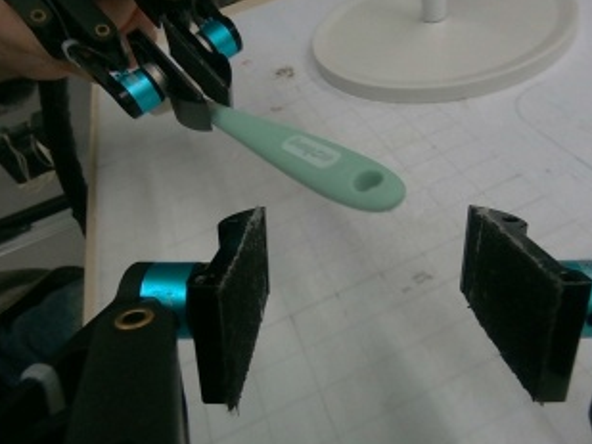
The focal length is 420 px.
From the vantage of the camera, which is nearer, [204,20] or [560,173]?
[204,20]

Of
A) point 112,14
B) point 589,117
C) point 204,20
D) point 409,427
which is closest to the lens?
point 409,427

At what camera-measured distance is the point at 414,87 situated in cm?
27.8

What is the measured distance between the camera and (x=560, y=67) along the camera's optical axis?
26.9cm

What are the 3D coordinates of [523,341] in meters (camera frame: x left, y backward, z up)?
(-0.044, -0.077, -0.023)

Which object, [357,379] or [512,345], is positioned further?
[357,379]

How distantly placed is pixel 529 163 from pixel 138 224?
0.779ft

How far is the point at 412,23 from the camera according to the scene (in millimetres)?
338

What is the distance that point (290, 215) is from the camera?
243 mm

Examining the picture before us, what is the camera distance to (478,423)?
146 mm

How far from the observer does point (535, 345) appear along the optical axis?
2.89 inches

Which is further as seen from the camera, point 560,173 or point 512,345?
point 560,173

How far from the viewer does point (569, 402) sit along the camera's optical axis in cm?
14.2

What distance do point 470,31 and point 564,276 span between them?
0.298m

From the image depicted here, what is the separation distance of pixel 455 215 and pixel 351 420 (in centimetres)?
11.3

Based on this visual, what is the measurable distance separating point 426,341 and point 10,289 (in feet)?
1.217

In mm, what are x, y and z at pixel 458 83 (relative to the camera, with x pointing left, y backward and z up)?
(-108, -269, 92)

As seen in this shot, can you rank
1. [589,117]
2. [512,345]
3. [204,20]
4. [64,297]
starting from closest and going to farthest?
[512,345] → [204,20] → [589,117] → [64,297]

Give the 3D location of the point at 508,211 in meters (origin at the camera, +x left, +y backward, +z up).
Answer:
(-0.108, -0.204, 0.005)

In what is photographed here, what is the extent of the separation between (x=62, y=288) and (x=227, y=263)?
0.366m

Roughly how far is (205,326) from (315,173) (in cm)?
5.0

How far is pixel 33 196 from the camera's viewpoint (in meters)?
1.561

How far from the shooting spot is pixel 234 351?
78 millimetres
